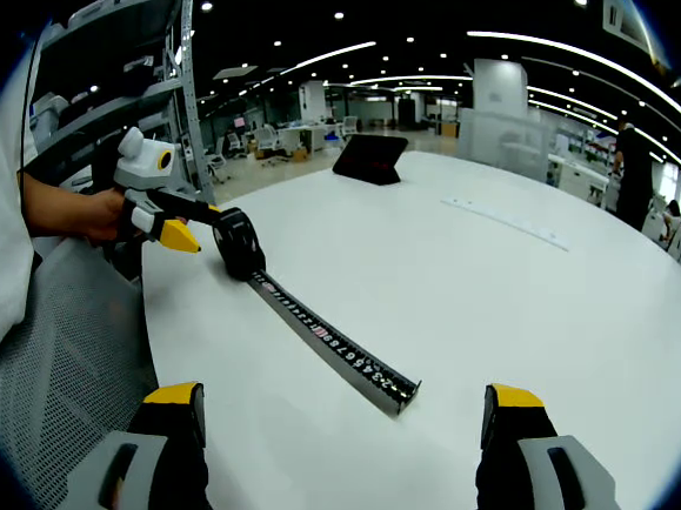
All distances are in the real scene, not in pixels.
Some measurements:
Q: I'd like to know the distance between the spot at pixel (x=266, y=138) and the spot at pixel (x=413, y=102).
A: Around 362.0 cm.
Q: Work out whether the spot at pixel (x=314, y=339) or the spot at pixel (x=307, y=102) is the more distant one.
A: The farther one is the spot at pixel (x=307, y=102).
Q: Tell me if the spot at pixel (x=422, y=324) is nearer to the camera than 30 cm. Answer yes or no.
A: yes
